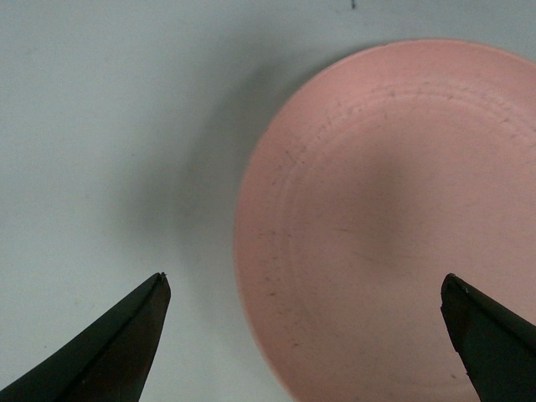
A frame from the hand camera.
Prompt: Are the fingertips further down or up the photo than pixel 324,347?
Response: In the photo, the fingertips appear further up.

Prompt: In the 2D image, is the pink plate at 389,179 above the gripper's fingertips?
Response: Yes.

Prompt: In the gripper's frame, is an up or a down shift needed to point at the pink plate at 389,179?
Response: It's down.

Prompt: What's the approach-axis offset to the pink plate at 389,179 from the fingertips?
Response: Roughly 110 millimetres ahead of the tips.

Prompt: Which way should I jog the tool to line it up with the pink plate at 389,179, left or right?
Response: Hmm, right.

